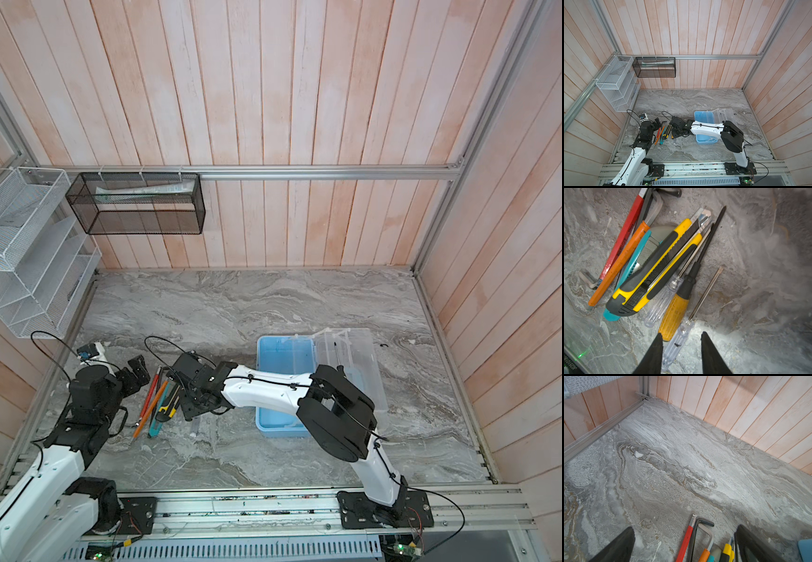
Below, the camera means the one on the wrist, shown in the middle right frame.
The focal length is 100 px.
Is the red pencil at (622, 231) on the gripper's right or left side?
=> left
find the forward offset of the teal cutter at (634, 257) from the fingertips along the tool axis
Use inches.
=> about 2.6in
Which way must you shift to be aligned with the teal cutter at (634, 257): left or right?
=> left
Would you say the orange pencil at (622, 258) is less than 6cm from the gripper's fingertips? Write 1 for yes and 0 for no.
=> 0
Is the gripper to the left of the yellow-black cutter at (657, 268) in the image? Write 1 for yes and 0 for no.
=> 0
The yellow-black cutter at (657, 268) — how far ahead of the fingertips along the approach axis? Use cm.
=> about 5.8cm
